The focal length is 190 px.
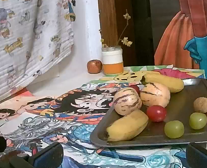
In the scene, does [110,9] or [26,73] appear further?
[110,9]

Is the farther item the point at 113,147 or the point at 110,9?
the point at 110,9

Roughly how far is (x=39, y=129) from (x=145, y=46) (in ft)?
2.56

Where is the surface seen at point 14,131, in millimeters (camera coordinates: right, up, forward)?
(-165, -82, 312)

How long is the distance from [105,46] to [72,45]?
130 mm

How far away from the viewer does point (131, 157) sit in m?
0.21

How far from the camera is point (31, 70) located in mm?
562

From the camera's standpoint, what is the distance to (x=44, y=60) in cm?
59.8

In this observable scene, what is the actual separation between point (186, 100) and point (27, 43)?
0.46 metres

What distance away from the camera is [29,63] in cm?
55.6

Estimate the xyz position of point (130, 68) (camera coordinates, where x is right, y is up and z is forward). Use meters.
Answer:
(0.112, 0.066, 0.780)

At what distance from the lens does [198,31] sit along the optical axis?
81.7cm

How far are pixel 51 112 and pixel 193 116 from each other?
0.28 meters

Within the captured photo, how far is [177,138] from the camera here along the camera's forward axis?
0.733 feet

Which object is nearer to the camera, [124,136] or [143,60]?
[124,136]

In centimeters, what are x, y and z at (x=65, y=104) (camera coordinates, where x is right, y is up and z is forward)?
(-9.0, -4.7, 44.2)

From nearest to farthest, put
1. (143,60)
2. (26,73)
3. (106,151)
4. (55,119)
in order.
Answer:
(106,151) → (55,119) → (26,73) → (143,60)

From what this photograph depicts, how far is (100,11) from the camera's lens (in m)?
0.80

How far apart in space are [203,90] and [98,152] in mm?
270

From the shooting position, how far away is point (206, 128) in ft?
0.76

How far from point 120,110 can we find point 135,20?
2.451 feet

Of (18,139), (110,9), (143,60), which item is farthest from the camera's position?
(143,60)

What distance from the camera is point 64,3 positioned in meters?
0.66
